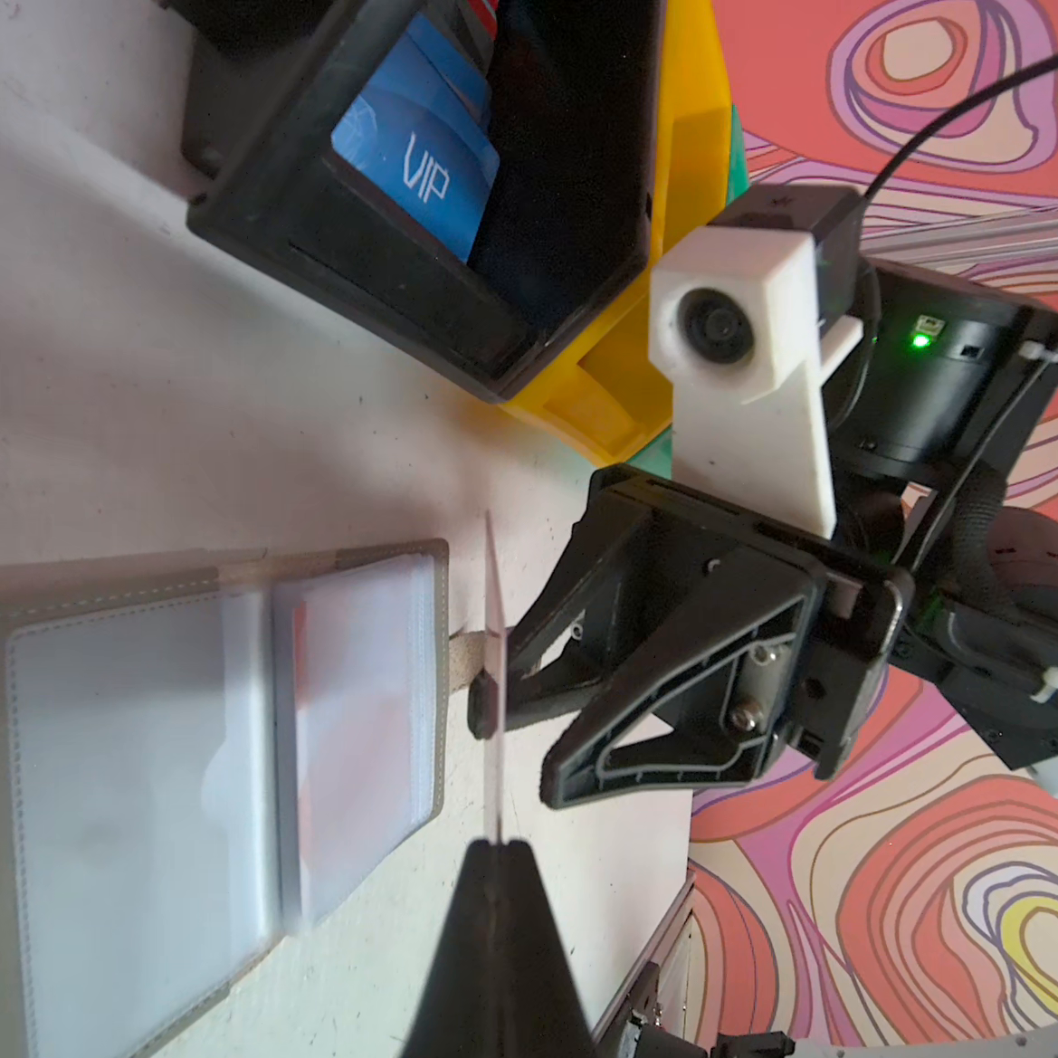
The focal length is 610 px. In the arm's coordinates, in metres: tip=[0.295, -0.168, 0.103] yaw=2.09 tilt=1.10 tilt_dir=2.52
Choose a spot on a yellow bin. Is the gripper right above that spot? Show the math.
Yellow bin: at (594, 397)
Spot straight below the gripper: (153, 763)
Gap right in the image ~ 0.170 m
Gap up in the image ~ 0.090 m
Image right, in the arm's axes = (cos(yaw), sin(yaw)) = (cos(2.09), sin(2.09)) = (-0.496, 0.868)
Image up, in the arm's axes = (-sin(yaw), cos(yaw)) = (-0.868, -0.496)
Move = gap right * image right + gap up * image up = 0.170 * (-0.496, 0.868) + 0.090 * (-0.868, -0.496) = (-0.162, 0.103) m
Target = tip + move = (0.295, -0.168) + (-0.162, 0.103) = (0.133, -0.065) m
Distance to move = sqrt((-0.162)**2 + 0.103**2) = 0.192 m
Lined up (within 0.02 m)? 0.192 >= 0.02, so no
